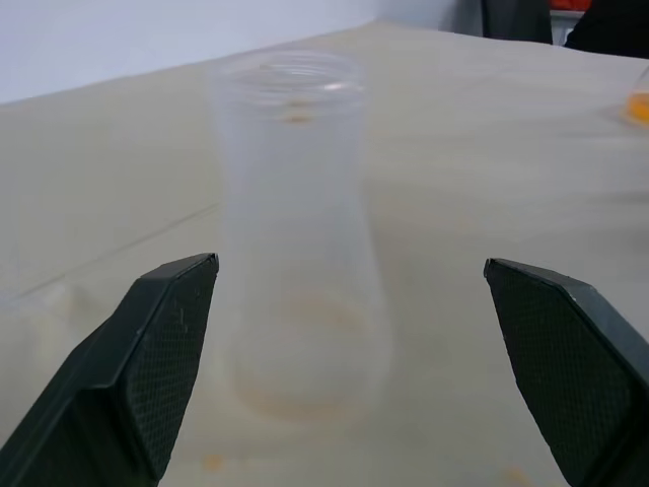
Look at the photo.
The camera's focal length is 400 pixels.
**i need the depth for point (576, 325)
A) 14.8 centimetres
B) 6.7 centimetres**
B

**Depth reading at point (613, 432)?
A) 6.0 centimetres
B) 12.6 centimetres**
A

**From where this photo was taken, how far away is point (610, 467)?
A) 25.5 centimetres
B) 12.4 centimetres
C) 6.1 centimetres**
C

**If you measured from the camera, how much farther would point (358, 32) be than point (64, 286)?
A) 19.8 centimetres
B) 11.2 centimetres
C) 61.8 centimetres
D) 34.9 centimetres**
C

